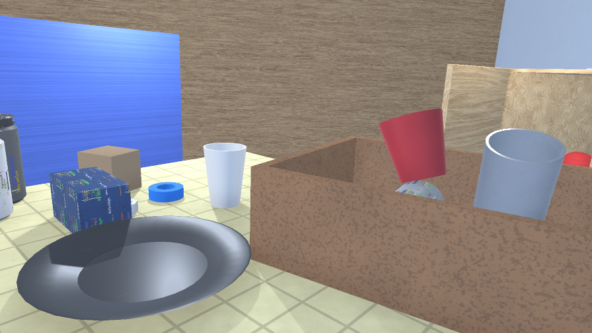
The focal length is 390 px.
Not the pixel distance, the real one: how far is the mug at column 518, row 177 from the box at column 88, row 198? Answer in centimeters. The direct distance between the mug at column 518, row 177 and the box at column 88, row 198 works out to 52.5 cm.
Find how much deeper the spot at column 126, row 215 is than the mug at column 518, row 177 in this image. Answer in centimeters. Compared with the mug at column 518, row 177, the spot at column 126, row 215 is farther from the lens by 11.0 cm.
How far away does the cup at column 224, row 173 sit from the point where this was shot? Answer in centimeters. The depth of the cup at column 224, row 173 is 63.9 cm.
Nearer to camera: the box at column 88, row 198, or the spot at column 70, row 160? Comparing the box at column 88, row 198 and the spot at column 70, row 160, the smaller distance from the camera belongs to the box at column 88, row 198.
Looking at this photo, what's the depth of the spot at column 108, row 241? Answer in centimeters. Relative to the camera, the spot at column 108, row 241 sits at a depth of 50.0 cm.
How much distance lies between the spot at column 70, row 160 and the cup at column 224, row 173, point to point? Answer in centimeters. The distance from the spot at column 70, row 160 to the cup at column 224, row 173 is 67.9 cm.
